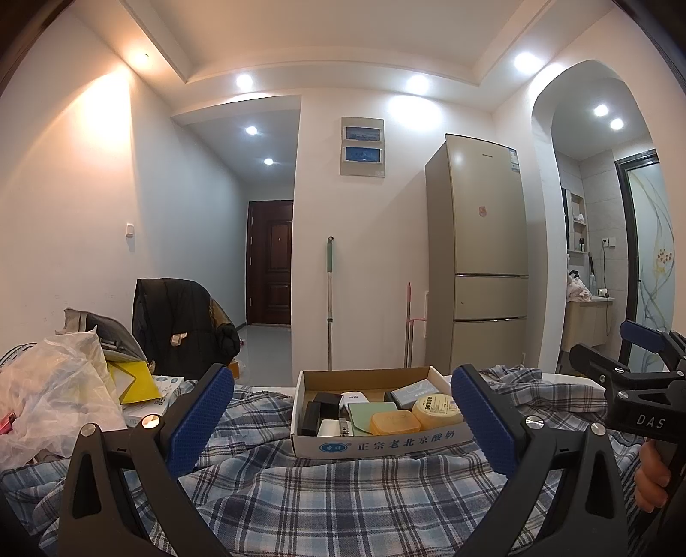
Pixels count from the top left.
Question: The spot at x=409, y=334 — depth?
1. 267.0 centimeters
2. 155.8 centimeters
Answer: 2. 155.8 centimeters

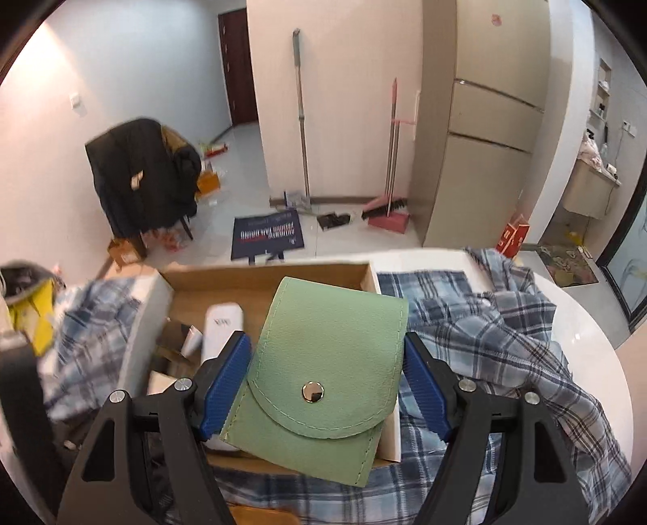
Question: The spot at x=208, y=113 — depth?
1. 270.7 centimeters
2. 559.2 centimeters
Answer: 1. 270.7 centimeters

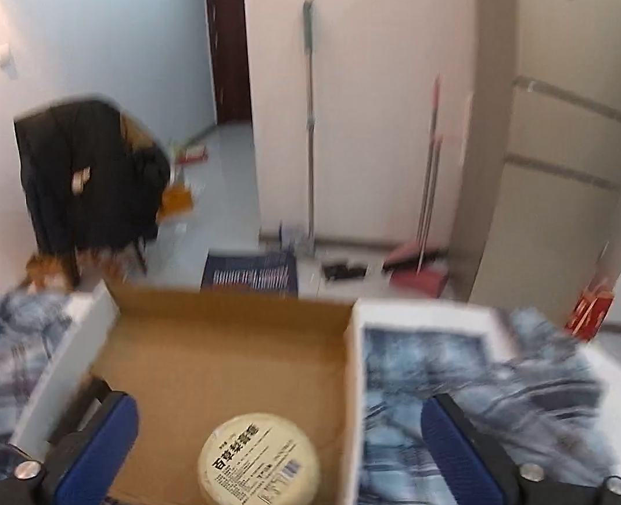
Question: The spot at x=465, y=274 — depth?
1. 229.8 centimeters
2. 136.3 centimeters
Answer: 2. 136.3 centimeters

